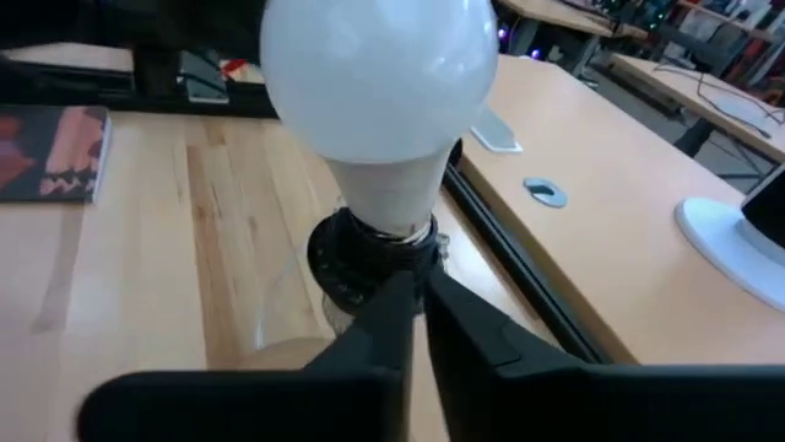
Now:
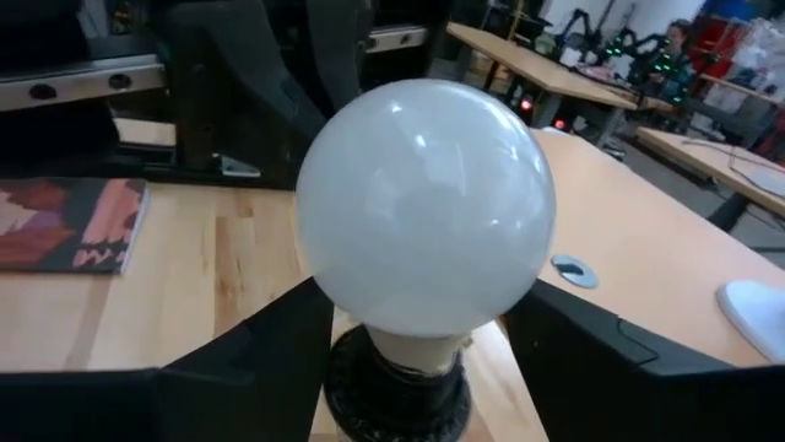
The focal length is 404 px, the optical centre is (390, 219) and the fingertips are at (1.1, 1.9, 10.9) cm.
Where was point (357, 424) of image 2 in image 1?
[343, 289]
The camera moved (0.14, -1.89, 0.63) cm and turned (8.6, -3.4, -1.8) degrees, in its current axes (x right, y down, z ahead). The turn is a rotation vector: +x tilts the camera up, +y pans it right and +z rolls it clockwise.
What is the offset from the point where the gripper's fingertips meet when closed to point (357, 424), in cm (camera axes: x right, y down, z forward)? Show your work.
Same point in image 1: (343, 289)
Lens distortion: small
Corrected for the turn = (343, 289) rotated by (-8.6, 3.4, 1.8) degrees = (363, 352)
Parallax in y = 352 - 424 = -72 px
Pixels from centre = 352 - 219 = 133 px
Depth = (focal length × move down - pixels from centre × move ahead) / parallax = (404 × (-1.89) - 133 × 0.63) / (-72) = (-763.56 - 83.79) / (-72) = -847.35 / (-72) = 11.8 cm
Right of the camera = (x - centre x) × depth / focal length = (357 - 390) × 11.8 / 404 = -1.0 cm
Down from the camera = (y - centre y) × depth / focal length = (424 - 219) × 11.8 / 404 = 6.0 cm
From the fingertips = (right, down, depth) - fingertips = (-1.0, 6.0, 11.8) - (1.1, 1.9, 10.9) = (-2.1, 4.1, 0.9) cm
Between the fingers? no
